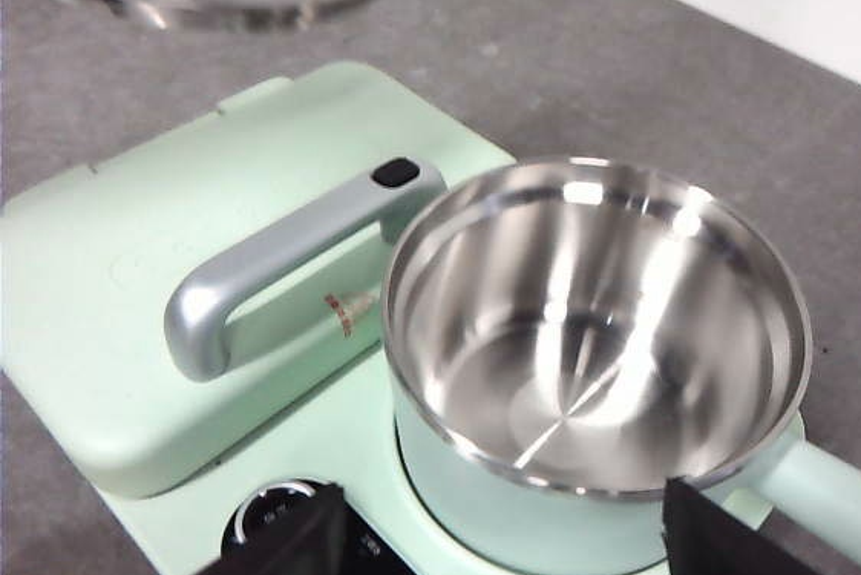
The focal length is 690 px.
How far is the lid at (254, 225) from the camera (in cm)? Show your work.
Physical size: about 24.8 cm
Opposite edges: (24, 393), (424, 102)
Size in the image = sqrt((424 - 24)^2 + (393 - 102)^2) = 495 px
Depth = focal length * physical size / size in the image = 690 * 24.8 / 495 = 34.6 cm
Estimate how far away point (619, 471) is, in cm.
30.3
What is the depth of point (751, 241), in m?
0.269
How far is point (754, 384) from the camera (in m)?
0.260
